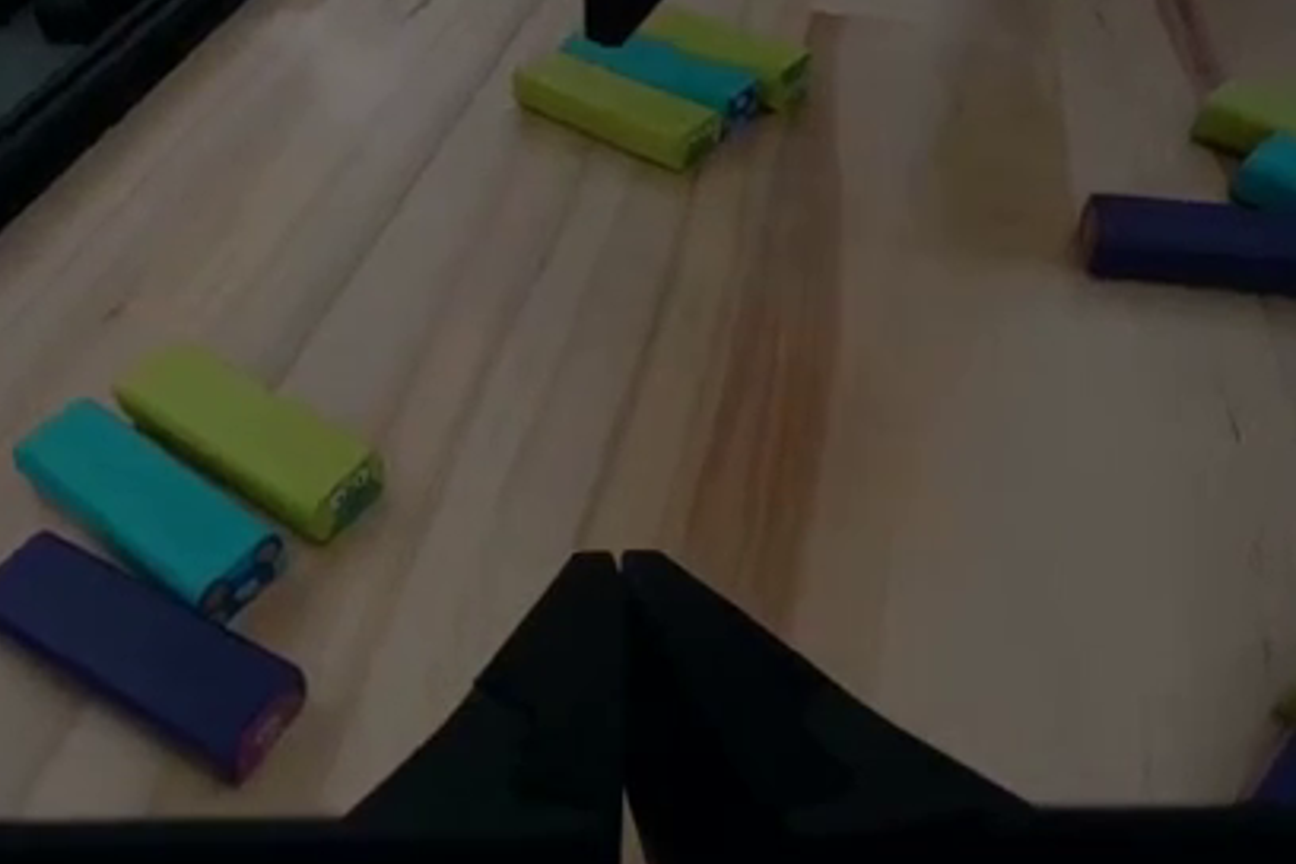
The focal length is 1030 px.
need width of the block @ (176, 487)
In cm, please. Number only.
2.6
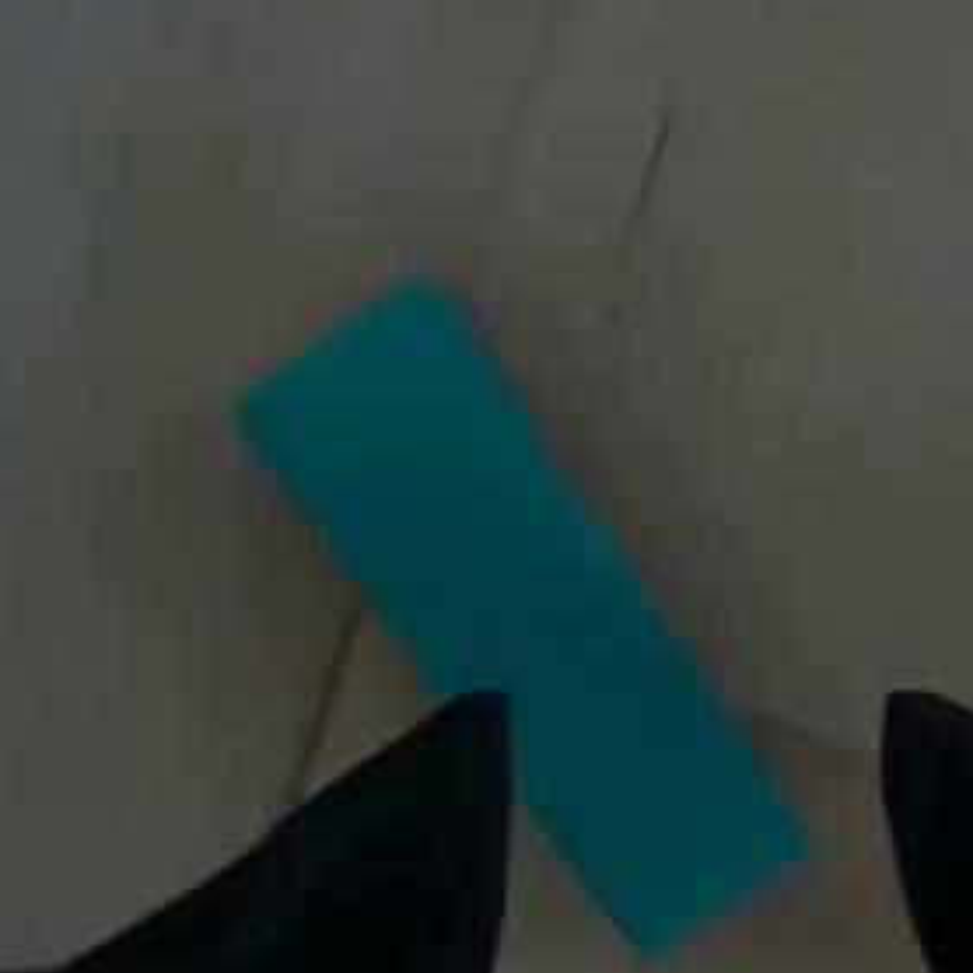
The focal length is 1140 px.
need width of the cyan block @ (516, 610)
In cm, please. Number only.
2.5
